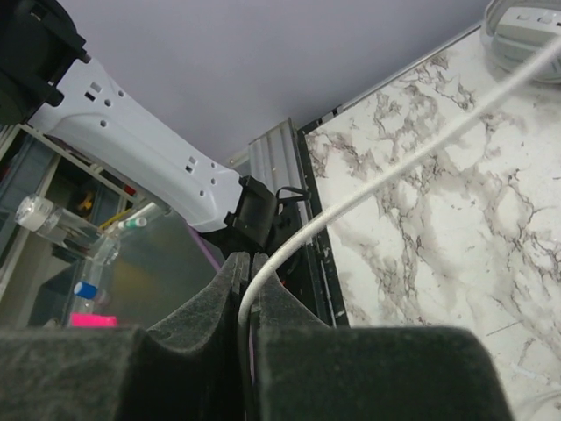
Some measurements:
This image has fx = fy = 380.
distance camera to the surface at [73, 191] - 260.6 cm
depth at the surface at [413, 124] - 51.9 cm
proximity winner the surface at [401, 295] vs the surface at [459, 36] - the surface at [401, 295]
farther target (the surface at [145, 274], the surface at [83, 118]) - the surface at [145, 274]
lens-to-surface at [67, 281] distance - 241.2 cm
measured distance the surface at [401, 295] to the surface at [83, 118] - 34.2 cm
